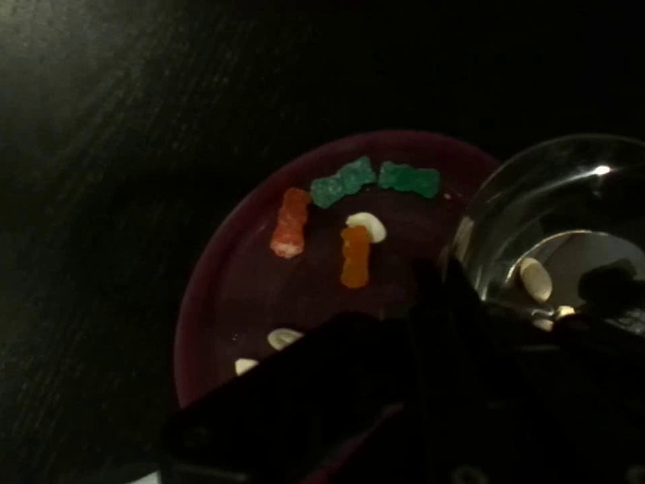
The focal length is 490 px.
**Let me know whether the spot at pixel (48, 95) is farther from the camera than 40 cm. (yes/no)**
No.

**Give an estimate of the distance between the spot at pixel (48, 95) and the spot at pixel (310, 307).**
13.3 cm.

**camera to the spot at pixel (310, 307) distance pls**
22.7 cm.

**How far does the spot at pixel (103, 209) lie from the point of view of this shot?**
19.7 cm.

